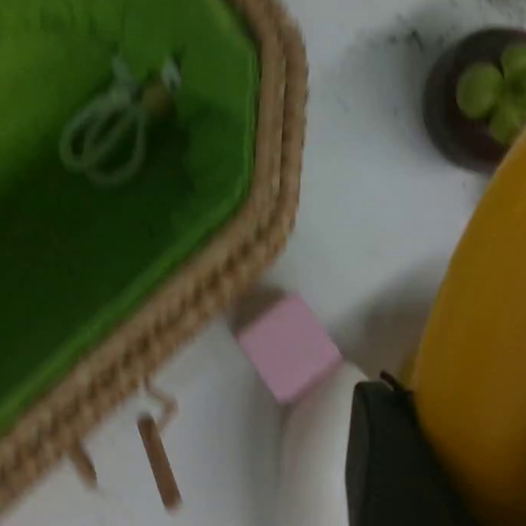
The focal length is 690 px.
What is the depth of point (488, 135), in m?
0.31
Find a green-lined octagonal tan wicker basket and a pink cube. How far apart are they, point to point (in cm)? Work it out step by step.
Green-lined octagonal tan wicker basket: pixel (25, 281), depth ~ 30.5 cm
Pink cube: pixel (291, 350), depth ~ 31.7 cm
Difference in the image plane ~ 12.3 cm
Depth difference = 31.7 - 30.5 = 1.2 cm
Straight-line distance = sqrt(difference in the image plane**2 + depth difference**2) = sqrt(12.3**2 + 1.2**2) = 12.4 cm
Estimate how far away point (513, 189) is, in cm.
8.1
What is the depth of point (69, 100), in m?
0.32
